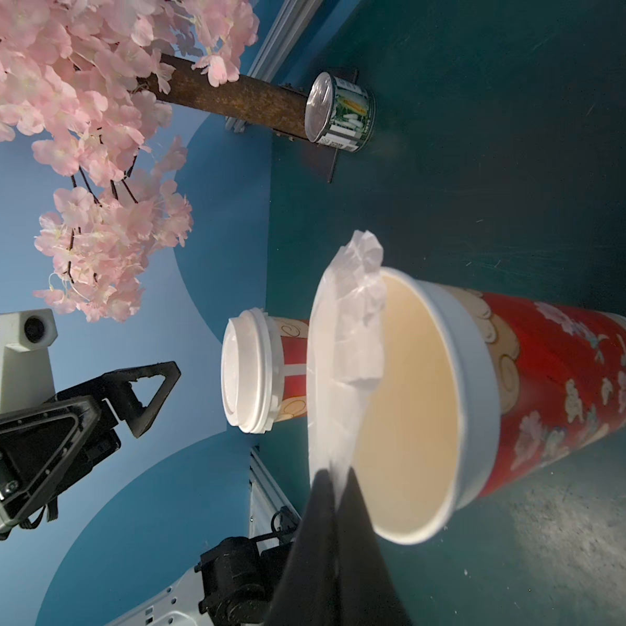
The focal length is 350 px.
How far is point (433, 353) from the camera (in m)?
0.104
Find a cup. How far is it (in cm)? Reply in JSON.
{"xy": [262, 342], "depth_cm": 25.4}
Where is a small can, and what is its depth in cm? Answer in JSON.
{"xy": [338, 103], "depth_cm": 41.0}
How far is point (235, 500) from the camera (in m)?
0.808
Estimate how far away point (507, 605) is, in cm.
25.6
